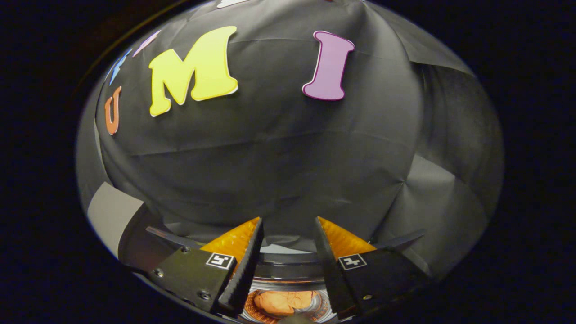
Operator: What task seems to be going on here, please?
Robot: Unclear; possibly handling colourful letters
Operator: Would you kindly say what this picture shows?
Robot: It shows a gripper with orange-tipped jaws in front of a dark, creased backdrop decorated with colourful letters.
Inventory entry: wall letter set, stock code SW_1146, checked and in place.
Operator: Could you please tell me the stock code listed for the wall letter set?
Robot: The stock code listed is SW_1146.
Operator: As seen in the photo, which lies farther from the camera: the spot at pixel x=278, y=60 or the spot at pixel x=294, y=189?
Robot: The spot at pixel x=294, y=189.
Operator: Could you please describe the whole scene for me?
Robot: A wide, rounded view shows a creased black backdrop with several colourful letters on it, including a yellow M and a purple I. At the bottom, a black gripper with two orange-tipped jaws reaches into view. Between the jaws, near the lower edge, there is something round and orange-brown.
Operator: Of the spot at pixel x=348, y=245 and the black cloth wall at pixel x=279, y=148, which is a longer way from the camera?
Robot: The black cloth wall at pixel x=279, y=148, I'd say.
